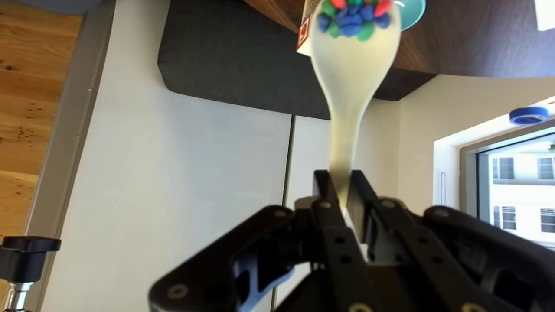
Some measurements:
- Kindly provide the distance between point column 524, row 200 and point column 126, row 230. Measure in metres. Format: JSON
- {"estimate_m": 1.74}
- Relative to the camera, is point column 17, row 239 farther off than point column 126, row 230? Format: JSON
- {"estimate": false}
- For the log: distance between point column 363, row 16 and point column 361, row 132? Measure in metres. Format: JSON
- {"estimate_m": 1.58}
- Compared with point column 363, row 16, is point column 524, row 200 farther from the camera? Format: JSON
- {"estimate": true}
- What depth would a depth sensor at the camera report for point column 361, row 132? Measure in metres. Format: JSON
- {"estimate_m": 1.67}
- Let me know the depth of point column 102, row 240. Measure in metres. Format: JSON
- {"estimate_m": 1.45}
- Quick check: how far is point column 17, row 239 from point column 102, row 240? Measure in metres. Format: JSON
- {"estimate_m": 1.33}
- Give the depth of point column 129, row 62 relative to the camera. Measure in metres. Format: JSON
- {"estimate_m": 1.61}
